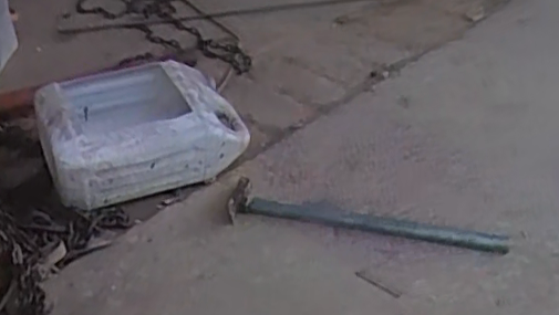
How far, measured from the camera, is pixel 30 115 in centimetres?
132.9

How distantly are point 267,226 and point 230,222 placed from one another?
0.065 metres

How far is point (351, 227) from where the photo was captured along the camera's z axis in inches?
42.87

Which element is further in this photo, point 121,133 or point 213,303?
point 121,133

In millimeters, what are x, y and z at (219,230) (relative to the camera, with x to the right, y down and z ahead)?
(-97, 119, 1064)

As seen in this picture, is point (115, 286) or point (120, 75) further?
point (120, 75)

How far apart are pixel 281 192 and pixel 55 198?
39.2 centimetres

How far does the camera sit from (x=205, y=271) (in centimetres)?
101.6

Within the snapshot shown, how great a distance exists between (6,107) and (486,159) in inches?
38.34

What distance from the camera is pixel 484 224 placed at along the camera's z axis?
111.8 centimetres

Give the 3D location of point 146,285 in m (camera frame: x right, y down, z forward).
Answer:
(-0.205, 0.198, 1.010)

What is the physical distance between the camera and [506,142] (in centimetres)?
127.0

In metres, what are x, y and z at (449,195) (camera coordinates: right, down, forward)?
(0.290, 0.064, 1.120)

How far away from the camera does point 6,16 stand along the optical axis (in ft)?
5.762

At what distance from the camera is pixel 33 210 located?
107.8 centimetres

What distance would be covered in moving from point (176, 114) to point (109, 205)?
20.0 centimetres

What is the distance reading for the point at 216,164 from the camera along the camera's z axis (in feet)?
3.792

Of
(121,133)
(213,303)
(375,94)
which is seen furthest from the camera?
(375,94)

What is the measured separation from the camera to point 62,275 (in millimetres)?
1025

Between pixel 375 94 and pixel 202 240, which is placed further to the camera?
pixel 375 94

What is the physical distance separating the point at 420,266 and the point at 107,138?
0.547m

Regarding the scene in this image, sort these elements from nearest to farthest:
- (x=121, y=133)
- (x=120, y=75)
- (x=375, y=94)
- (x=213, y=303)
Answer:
1. (x=213, y=303)
2. (x=121, y=133)
3. (x=120, y=75)
4. (x=375, y=94)

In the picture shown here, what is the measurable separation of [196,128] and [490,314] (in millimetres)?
555
